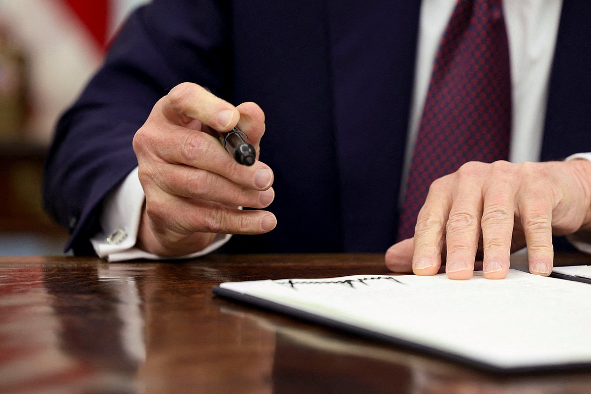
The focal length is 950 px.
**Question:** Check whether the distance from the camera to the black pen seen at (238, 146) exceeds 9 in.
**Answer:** yes

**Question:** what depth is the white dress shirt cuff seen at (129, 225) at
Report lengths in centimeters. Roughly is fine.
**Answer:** 72

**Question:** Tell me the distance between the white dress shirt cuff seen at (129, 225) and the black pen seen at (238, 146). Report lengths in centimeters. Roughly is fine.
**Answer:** 18

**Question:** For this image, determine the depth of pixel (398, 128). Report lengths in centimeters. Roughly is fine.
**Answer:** 89

